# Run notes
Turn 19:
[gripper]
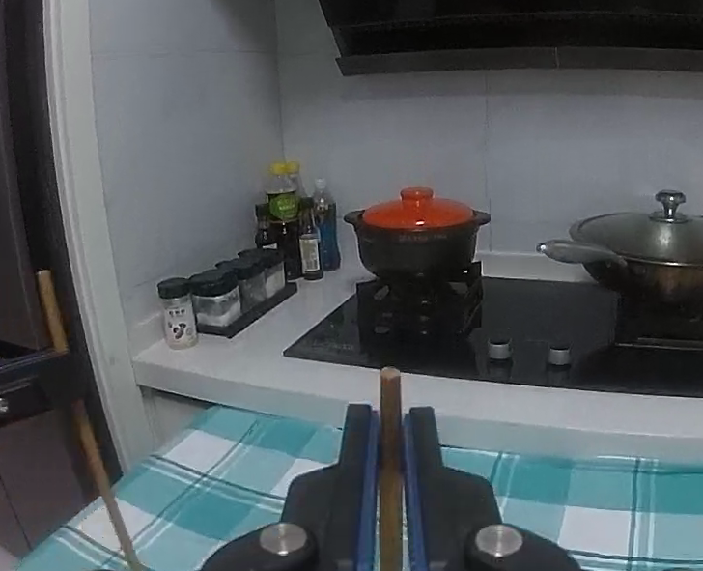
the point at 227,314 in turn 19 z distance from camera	1.018m
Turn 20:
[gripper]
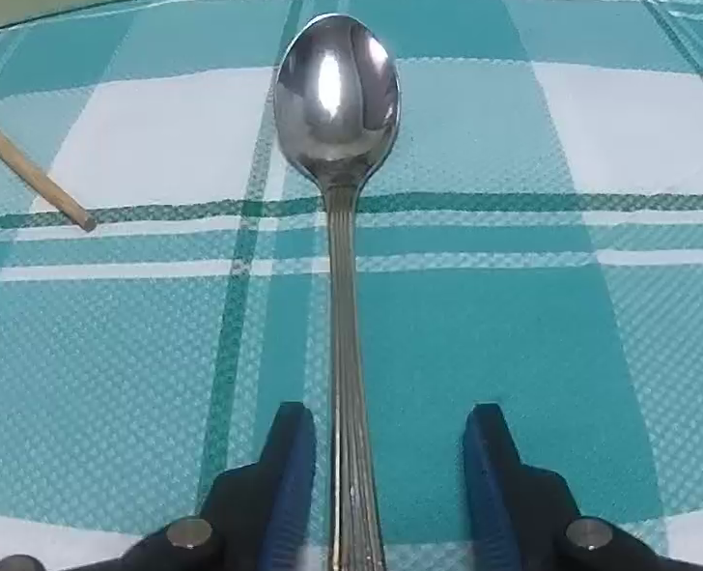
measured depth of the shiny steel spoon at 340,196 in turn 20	0.167m
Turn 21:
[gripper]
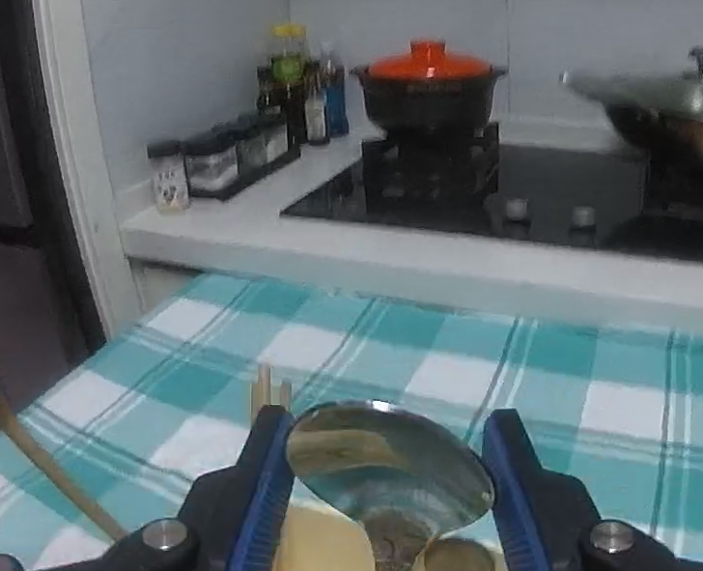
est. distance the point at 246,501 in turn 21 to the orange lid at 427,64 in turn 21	0.825m
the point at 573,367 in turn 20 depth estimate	0.131m
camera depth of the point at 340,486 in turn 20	0.116m
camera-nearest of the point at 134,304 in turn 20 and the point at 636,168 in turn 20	the point at 134,304 in turn 20
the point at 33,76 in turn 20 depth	0.229m
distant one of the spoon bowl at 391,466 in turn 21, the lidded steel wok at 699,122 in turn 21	the lidded steel wok
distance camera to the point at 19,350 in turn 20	0.141m
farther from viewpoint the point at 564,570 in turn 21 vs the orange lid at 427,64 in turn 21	the orange lid at 427,64 in turn 21
